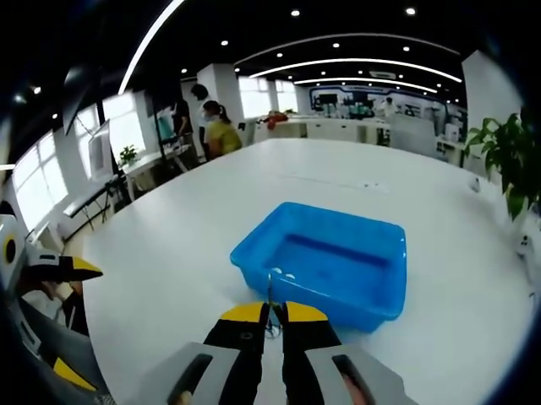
the surface at column 414, row 305 distance from viewpoint (inches) ... 5.3
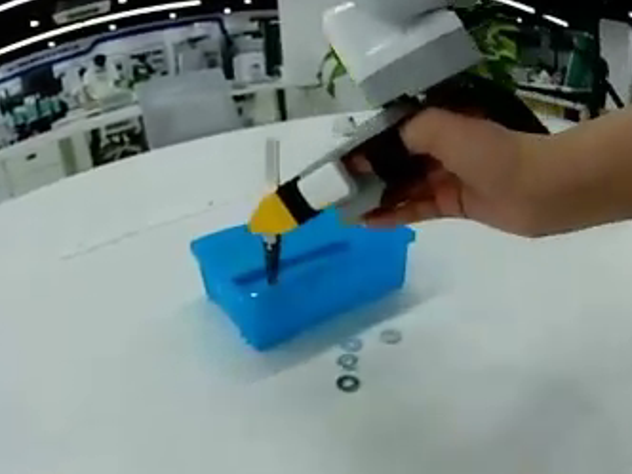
the surface at column 316, row 200 distance from viewpoint (inches) ... 8.9
